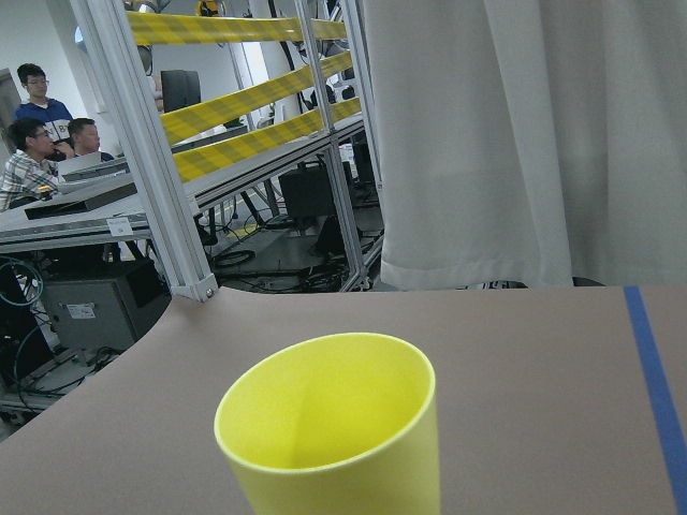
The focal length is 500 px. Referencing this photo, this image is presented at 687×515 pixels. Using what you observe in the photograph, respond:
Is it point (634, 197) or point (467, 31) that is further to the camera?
point (467, 31)

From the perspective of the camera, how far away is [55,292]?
2011 millimetres

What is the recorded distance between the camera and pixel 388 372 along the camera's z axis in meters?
0.198

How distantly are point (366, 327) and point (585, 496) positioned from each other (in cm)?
20.8

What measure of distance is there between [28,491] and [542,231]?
79.4 centimetres

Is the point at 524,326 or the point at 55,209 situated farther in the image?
the point at 55,209

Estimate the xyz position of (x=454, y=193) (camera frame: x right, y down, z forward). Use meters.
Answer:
(0.220, -0.130, 0.986)

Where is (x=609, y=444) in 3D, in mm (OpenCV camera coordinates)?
(125, 88, 234)

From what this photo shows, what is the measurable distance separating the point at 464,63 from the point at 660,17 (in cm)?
30.7

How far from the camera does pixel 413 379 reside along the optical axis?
0.183 m

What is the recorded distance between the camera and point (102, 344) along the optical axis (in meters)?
2.039

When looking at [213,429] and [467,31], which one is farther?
[467,31]

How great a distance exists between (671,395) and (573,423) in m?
0.053

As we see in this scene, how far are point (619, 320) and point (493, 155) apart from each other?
66.6cm

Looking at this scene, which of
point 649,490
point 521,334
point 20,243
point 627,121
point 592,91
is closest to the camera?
point 649,490

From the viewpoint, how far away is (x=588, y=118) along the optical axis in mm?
869

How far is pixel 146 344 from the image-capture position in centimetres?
44.6

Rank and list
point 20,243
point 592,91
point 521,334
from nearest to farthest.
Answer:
point 521,334 → point 592,91 → point 20,243

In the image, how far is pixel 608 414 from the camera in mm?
253

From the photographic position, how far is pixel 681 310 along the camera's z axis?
1.057ft

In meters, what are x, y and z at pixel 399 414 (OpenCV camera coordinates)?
(0.022, 0.062, 0.199)

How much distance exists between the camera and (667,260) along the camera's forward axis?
2.661 ft

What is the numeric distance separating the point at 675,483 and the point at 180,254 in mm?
415
